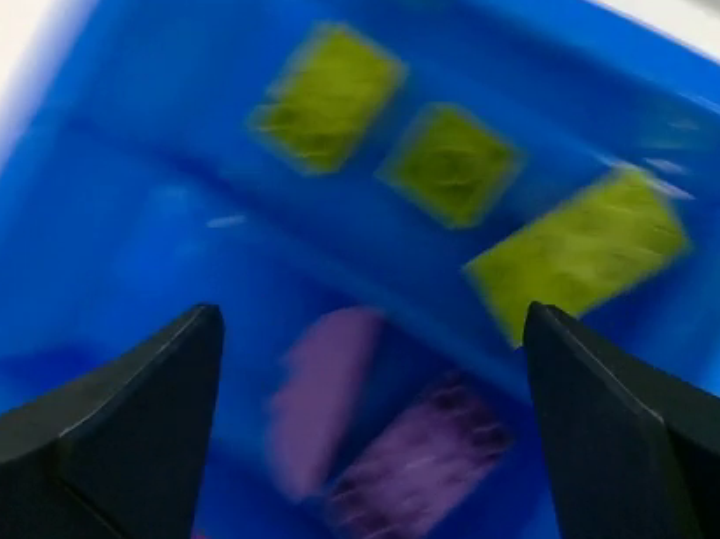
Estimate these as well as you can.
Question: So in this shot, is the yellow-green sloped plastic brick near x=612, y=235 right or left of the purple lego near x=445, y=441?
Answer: right

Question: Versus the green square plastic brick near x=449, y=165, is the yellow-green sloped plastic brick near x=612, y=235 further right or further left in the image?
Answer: right

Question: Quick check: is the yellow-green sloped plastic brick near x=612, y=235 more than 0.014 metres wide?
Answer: yes

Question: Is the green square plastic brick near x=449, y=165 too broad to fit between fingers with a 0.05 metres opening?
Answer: no

